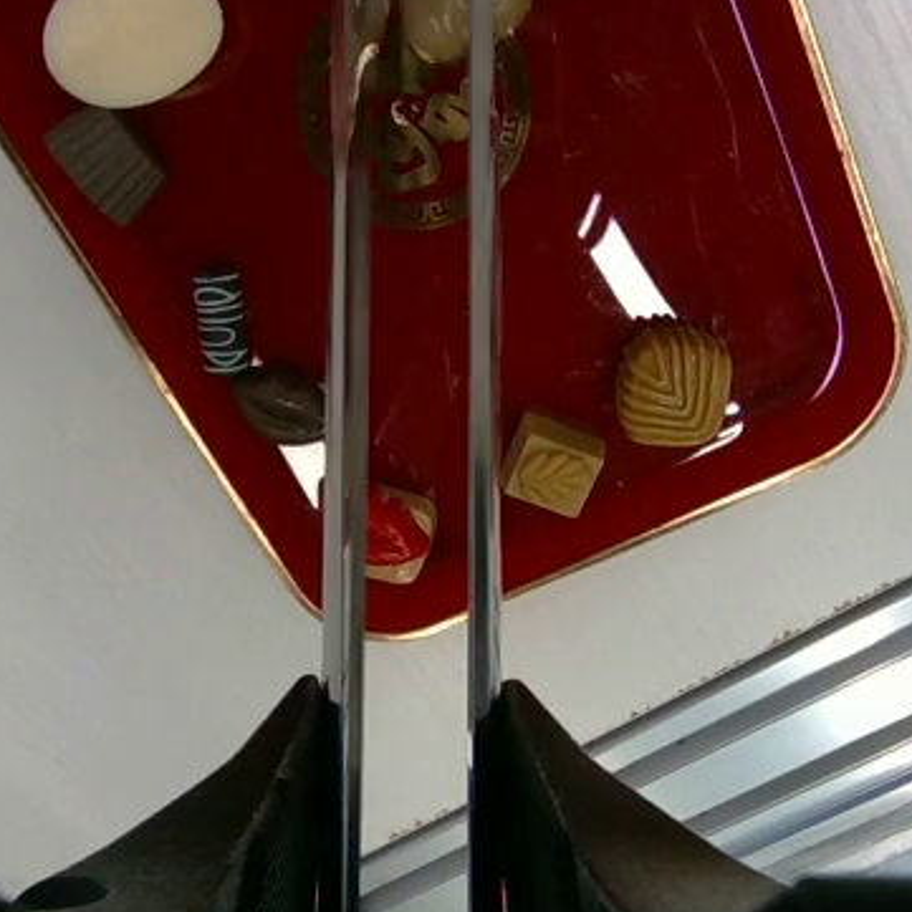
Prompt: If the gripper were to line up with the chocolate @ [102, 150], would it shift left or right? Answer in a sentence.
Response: Measured against the claw, the chocolate @ [102, 150] lies left.

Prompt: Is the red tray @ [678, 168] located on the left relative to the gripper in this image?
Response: No

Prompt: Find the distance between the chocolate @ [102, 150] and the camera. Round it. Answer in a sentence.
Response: Seen from the camera, the chocolate @ [102, 150] lies at a depth of 9in.

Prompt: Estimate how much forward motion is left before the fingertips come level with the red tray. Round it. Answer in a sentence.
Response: The approach-axis offset between the TCP and the red tray is 6in.

